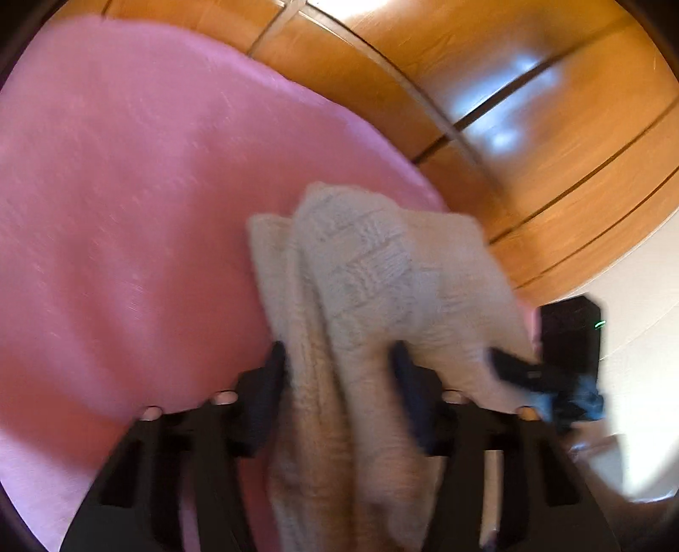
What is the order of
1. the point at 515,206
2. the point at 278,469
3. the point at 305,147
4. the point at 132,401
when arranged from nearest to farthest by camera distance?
the point at 132,401, the point at 278,469, the point at 305,147, the point at 515,206

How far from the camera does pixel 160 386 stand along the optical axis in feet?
0.24

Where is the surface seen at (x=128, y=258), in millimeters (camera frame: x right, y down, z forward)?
(-91, -8, 85)

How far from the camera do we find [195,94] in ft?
0.53

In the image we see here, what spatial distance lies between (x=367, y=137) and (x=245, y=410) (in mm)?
429

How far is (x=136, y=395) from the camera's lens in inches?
2.60

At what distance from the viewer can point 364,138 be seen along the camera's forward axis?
38.5 centimetres

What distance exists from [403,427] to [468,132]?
0.55m

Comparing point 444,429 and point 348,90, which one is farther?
point 348,90

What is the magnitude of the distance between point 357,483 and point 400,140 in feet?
1.75

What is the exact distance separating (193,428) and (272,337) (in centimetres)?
6.4

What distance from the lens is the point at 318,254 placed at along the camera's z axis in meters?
0.13

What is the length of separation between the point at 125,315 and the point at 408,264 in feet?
0.43

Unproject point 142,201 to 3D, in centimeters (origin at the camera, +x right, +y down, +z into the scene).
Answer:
(-9.9, -3.8, 10.0)

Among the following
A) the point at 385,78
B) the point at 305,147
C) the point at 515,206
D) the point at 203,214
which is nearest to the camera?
the point at 203,214

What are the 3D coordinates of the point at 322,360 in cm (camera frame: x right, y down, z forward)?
(-0.8, 3.8, 11.2)

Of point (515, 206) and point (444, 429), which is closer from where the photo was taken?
point (444, 429)

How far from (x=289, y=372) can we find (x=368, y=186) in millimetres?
246

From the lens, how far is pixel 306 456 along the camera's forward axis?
8.7 centimetres

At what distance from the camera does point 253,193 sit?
0.521 ft

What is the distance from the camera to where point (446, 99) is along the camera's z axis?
386mm

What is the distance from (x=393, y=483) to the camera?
0.261 ft

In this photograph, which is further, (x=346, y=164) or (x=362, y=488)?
(x=346, y=164)
